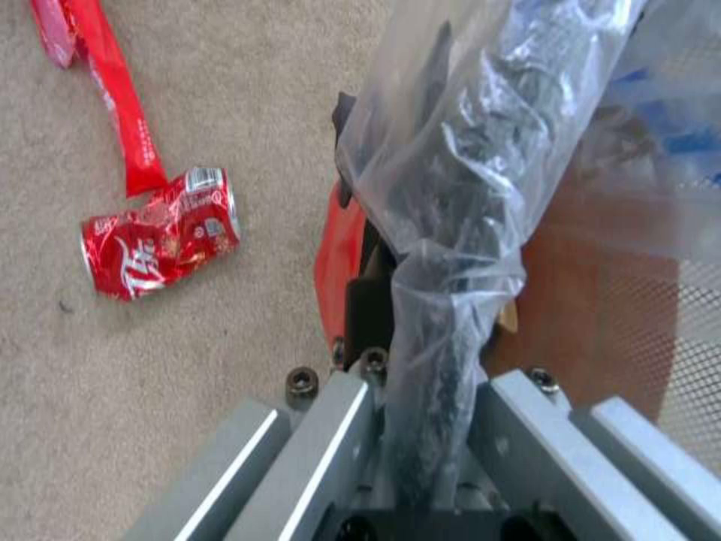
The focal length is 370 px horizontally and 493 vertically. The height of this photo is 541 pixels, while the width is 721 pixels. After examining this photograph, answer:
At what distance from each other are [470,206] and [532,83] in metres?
0.02

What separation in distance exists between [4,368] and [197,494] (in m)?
0.37

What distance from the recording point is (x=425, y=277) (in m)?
0.08

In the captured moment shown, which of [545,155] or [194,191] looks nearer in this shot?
[545,155]

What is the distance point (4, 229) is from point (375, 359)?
14.92 inches

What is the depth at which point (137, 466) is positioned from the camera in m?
0.35

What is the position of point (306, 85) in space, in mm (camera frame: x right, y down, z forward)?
(-63, -157, 422)

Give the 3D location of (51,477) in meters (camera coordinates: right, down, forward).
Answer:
(-0.276, 0.141, 0.322)

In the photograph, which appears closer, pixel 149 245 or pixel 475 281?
pixel 475 281

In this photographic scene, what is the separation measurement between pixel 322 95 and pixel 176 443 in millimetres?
322

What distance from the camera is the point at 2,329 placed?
31.3cm

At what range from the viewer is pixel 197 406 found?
36.8cm

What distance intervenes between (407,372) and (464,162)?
0.04m

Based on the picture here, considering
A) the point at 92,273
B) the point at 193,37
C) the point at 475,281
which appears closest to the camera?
the point at 475,281

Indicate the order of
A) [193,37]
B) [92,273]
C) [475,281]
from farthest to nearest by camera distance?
[193,37]
[92,273]
[475,281]

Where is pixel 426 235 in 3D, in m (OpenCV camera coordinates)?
(0.015, -0.006, 0.087)

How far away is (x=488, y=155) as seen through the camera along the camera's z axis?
3.09 inches

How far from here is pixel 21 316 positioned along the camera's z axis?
1.043 feet

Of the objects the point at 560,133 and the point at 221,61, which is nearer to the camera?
the point at 560,133

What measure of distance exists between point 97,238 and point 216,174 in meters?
0.11

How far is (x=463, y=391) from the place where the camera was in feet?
0.27

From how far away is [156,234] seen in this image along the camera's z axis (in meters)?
0.33

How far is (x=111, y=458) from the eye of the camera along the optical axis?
0.34m
